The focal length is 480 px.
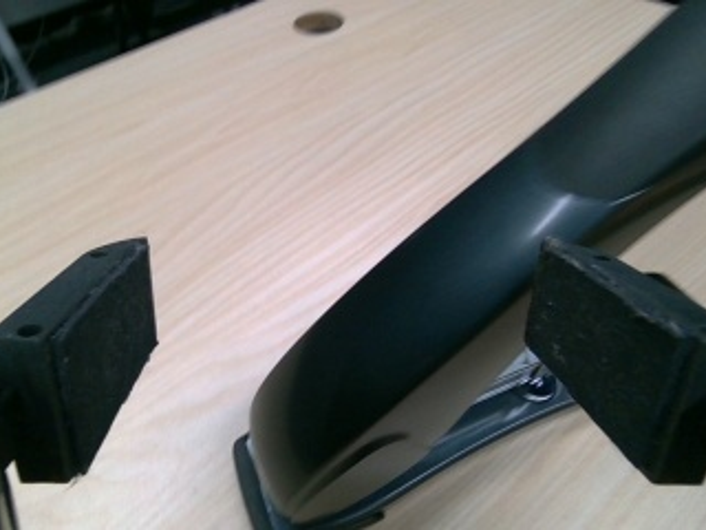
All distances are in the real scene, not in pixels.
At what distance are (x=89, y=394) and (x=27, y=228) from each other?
282 millimetres

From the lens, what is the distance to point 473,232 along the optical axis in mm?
125

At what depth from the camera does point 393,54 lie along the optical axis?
429mm

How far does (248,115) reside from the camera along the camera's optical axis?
37.0cm

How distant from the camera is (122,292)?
8.4cm

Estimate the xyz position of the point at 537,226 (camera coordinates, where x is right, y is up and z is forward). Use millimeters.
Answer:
(43, 9, 116)

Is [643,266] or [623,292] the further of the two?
[643,266]

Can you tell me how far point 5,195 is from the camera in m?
0.31

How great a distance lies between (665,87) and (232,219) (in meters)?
0.24

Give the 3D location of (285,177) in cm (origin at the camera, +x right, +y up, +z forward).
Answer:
(-4.7, 6.0, 32.6)

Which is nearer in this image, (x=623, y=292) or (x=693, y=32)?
(x=623, y=292)

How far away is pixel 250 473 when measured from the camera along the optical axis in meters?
0.20

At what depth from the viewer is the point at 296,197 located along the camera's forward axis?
0.31m

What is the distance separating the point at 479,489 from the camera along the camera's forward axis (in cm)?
20.6

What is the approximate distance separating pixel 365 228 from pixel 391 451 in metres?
0.17

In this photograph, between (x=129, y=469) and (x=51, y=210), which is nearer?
(x=129, y=469)

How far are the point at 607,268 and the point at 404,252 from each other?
0.05 meters

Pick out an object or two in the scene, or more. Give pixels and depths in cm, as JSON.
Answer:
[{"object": "stapler", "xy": [437, 299], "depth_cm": 12.4}]
